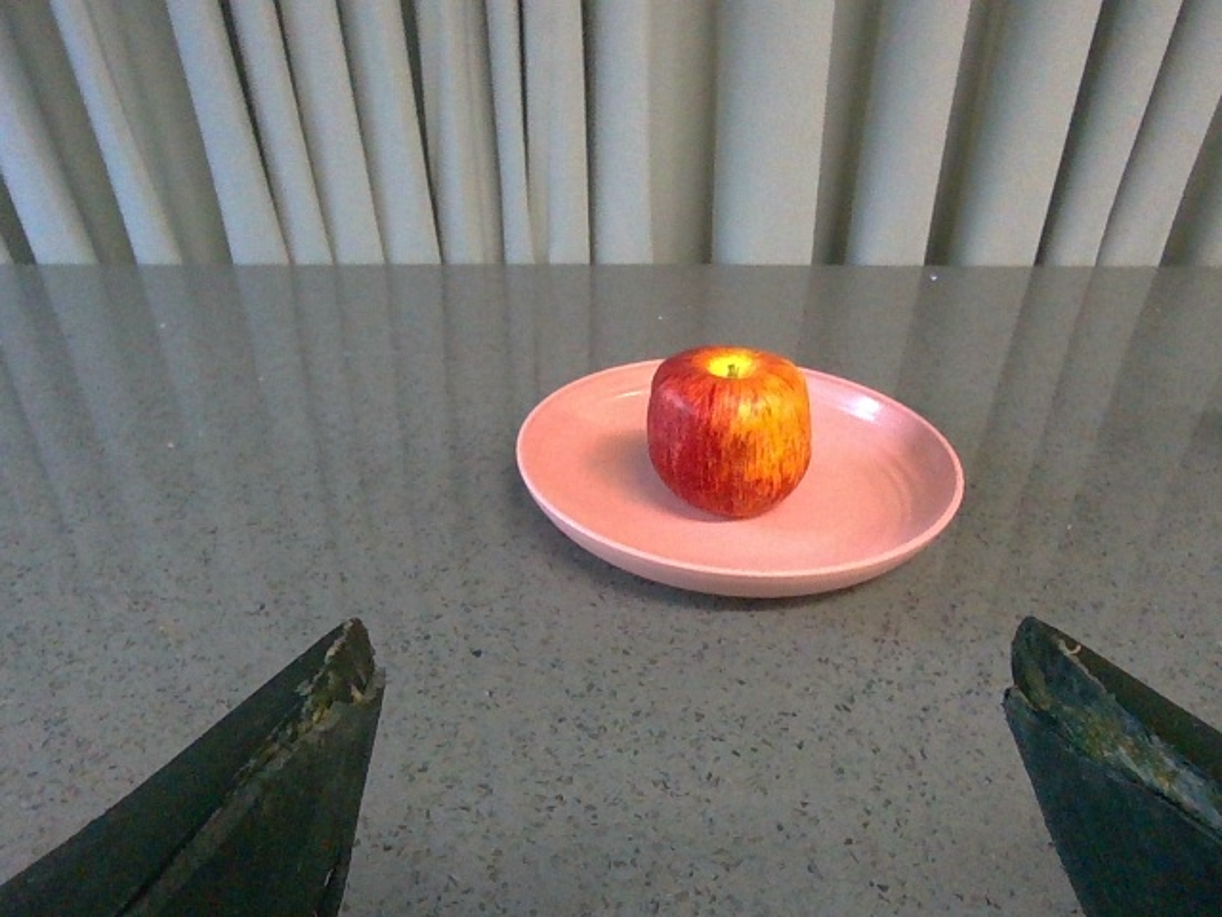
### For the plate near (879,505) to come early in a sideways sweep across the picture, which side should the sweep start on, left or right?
right

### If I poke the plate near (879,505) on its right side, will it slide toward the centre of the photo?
yes

